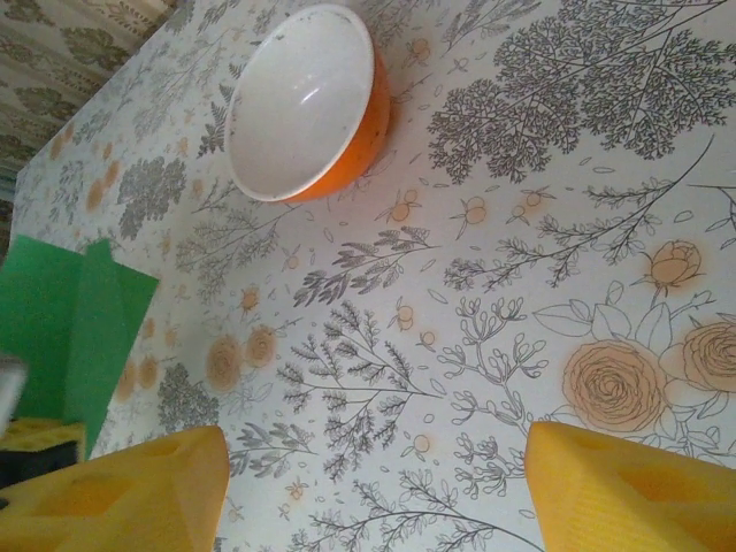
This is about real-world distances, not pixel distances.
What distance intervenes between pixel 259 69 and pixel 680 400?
287mm

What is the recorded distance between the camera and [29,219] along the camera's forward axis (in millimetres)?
647

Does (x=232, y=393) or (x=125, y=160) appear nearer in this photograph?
(x=232, y=393)

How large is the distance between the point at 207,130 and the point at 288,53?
158 mm

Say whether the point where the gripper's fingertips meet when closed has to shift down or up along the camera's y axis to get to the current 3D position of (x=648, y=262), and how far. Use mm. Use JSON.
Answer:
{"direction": "up", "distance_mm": 41}

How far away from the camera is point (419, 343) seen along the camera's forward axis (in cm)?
24.6

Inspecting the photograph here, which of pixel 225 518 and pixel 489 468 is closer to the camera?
pixel 489 468

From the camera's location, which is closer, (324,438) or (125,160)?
(324,438)

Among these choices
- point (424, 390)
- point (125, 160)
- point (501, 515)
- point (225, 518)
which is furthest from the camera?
point (125, 160)

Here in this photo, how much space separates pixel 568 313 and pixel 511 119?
106mm

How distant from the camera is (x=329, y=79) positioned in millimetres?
285

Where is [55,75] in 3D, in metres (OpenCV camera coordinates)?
(-0.408, -0.259, 0.574)

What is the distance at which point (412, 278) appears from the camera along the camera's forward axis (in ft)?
0.836

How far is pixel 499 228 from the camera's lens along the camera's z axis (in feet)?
0.755

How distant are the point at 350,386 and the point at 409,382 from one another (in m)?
0.041

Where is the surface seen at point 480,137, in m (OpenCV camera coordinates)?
(0.059, -0.076, 0.245)

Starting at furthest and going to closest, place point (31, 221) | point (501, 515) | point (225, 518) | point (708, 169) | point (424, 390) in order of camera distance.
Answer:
point (31, 221)
point (225, 518)
point (424, 390)
point (501, 515)
point (708, 169)

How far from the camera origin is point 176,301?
0.388 meters

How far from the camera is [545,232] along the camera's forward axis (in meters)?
0.216

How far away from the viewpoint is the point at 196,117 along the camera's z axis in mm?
421

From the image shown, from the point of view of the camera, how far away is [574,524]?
7.3 centimetres

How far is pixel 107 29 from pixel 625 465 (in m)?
0.655

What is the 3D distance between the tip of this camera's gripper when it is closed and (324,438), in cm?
19.1

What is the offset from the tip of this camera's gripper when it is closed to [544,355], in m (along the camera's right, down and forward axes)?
(0.079, 0.001, 0.114)

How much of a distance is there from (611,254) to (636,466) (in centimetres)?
14.8

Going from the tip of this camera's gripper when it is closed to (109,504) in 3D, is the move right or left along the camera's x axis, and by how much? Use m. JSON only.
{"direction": "left", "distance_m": 0.043}

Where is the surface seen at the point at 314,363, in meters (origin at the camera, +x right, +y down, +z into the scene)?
(-0.036, 0.056, 0.286)
